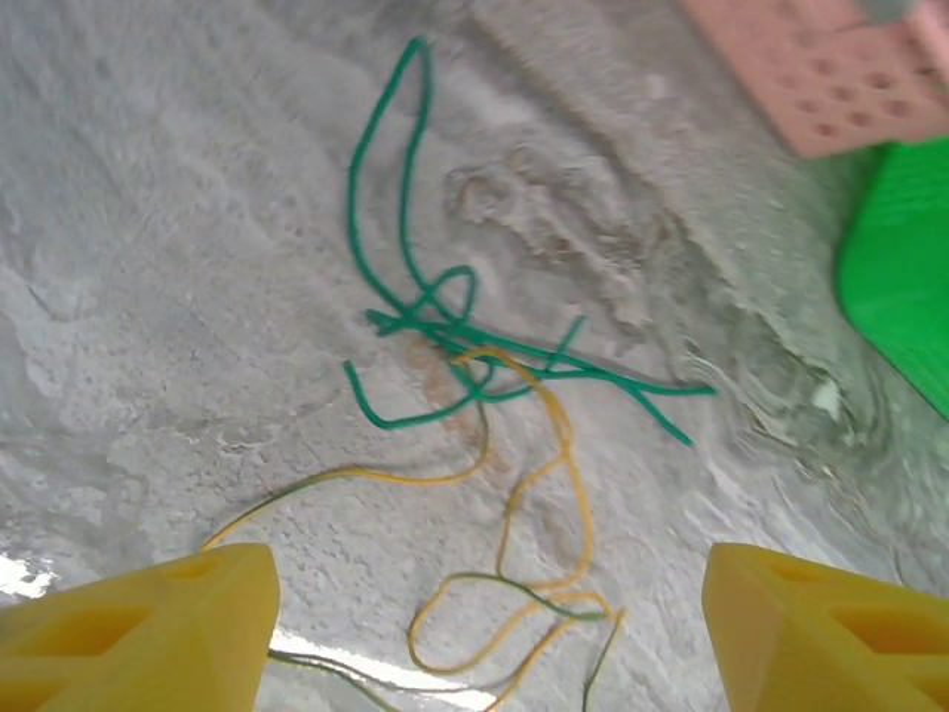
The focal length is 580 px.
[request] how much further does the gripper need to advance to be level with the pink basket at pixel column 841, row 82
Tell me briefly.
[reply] Something like 185 mm.
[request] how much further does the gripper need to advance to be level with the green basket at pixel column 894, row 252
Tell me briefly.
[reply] Something like 186 mm.
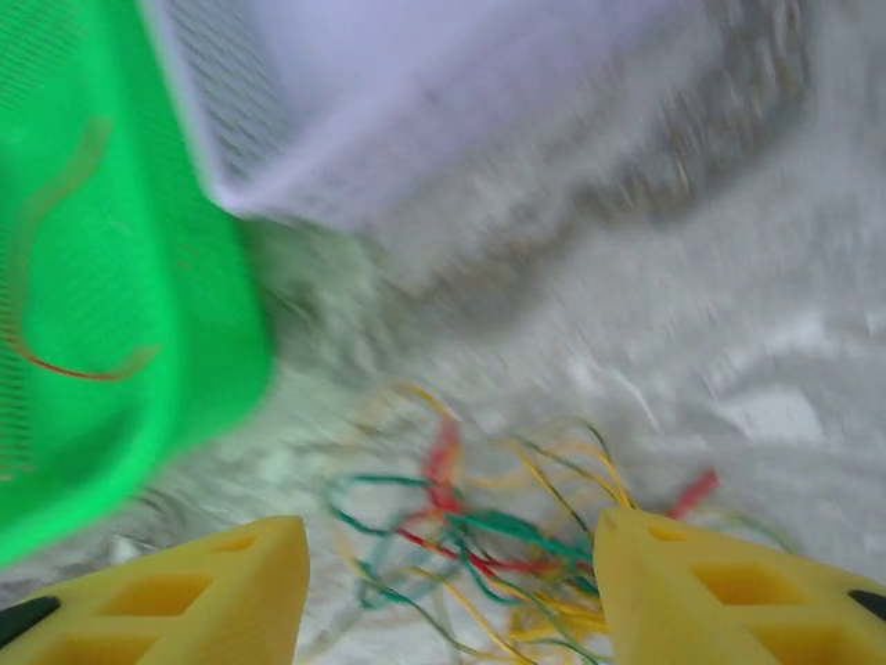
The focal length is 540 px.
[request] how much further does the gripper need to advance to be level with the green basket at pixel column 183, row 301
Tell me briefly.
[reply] Something like 123 mm.
